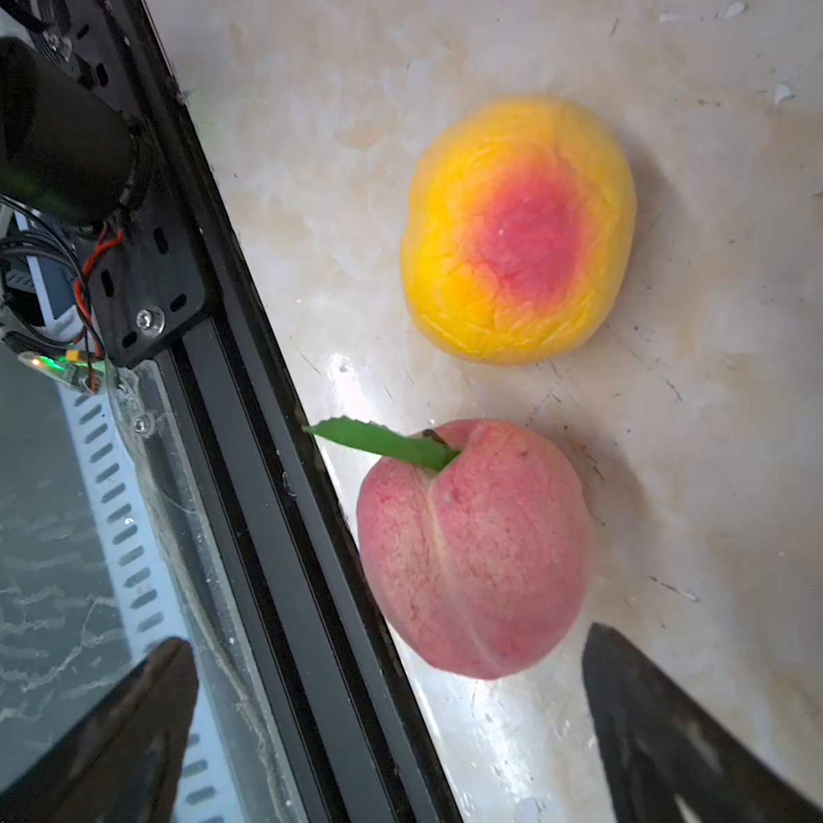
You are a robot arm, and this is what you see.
Prompt: Would it be a mistake to describe the red blush at [518, 231] as being to the left of the black rail at [285, 498] in this photo? Return JSON.
Response: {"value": "yes"}

Prompt: The black rail at [285, 498] gets reached by a sideways scan starting at the image centre if the scan goes which way, left or right? Return JSON.
Response: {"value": "left"}

Prompt: If a flash went off at the camera, which object would its light reach last, the black rail at [285, 498] or the red blush at [518, 231]? Return JSON.
Response: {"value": "the black rail"}

Prompt: If a point cloud filter discards everything beyond a cutoff distance, which of the pink peach at [472, 553] or the black rail at [285, 498] could survive while the other is cut? Return JSON.
Response: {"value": "the pink peach"}

